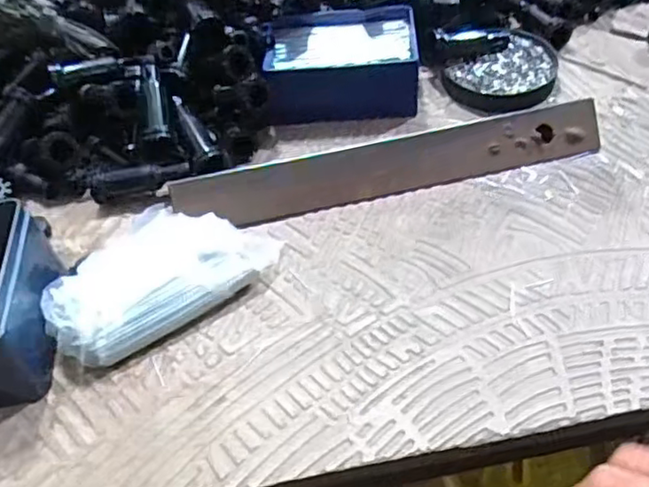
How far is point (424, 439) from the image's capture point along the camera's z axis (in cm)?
31.3

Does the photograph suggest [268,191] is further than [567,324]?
Yes

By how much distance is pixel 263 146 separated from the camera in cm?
46.9

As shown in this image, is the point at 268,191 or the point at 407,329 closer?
the point at 407,329

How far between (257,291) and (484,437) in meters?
0.153

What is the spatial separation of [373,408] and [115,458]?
0.428 ft

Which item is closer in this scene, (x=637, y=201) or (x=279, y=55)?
(x=637, y=201)

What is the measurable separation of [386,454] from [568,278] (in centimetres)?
14.8

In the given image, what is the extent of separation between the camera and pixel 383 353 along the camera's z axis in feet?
1.138

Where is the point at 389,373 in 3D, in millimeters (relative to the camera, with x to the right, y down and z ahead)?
(34, 68, 339)

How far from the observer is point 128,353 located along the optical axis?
0.355 m

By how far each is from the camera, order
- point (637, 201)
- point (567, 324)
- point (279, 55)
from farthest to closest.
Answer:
point (279, 55) > point (637, 201) > point (567, 324)

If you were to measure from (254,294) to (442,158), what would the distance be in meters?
0.155

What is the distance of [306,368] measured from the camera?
13.66 inches

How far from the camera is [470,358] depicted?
339mm

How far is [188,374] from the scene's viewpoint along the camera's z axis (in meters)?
0.352

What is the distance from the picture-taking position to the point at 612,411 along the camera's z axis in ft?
1.030

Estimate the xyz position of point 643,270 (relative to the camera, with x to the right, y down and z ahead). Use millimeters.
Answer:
(183, 16, 365)

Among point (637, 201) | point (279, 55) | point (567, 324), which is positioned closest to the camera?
point (567, 324)

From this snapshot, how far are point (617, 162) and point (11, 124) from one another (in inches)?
16.19

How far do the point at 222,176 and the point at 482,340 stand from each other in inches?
7.66

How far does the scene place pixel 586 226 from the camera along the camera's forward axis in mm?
391

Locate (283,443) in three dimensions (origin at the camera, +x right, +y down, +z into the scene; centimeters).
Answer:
(-2.0, 9.9, 32.0)
